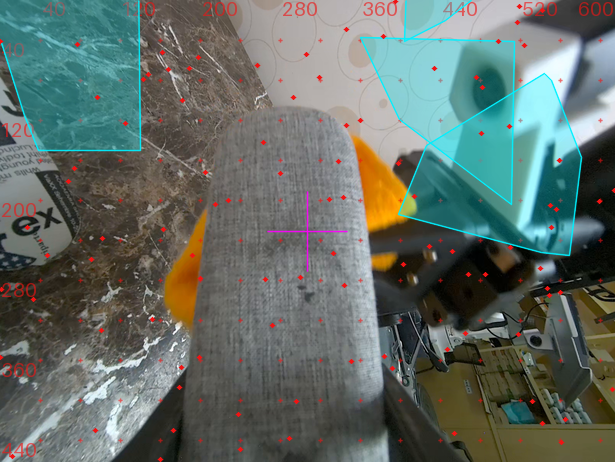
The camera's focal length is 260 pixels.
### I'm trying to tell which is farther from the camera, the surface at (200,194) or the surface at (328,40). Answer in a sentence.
Between the surface at (328,40) and the surface at (200,194), the one that lies farther from the camera is the surface at (328,40).

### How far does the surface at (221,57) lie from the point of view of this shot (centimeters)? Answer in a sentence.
The distance between the camera and the surface at (221,57) comes out to 44.5 centimetres.

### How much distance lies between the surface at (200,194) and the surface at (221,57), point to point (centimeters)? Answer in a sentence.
Measured point to point, the surface at (200,194) and the surface at (221,57) are 28.8 centimetres apart.

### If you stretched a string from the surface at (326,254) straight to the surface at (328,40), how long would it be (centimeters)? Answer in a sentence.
The real-world distance between the surface at (326,254) and the surface at (328,40) is approximately 63.4 centimetres.

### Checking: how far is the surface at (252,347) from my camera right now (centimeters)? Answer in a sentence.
Seen from the camera, the surface at (252,347) lies at a depth of 7.1 centimetres.

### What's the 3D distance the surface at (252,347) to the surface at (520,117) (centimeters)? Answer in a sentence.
The distance from the surface at (252,347) to the surface at (520,117) is 12.4 centimetres.

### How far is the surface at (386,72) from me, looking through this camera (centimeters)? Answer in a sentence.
The distance between the camera and the surface at (386,72) comes out to 57.5 centimetres.

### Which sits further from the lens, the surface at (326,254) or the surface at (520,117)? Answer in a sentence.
Of the surface at (520,117) and the surface at (326,254), the more remote from the camera is the surface at (520,117).

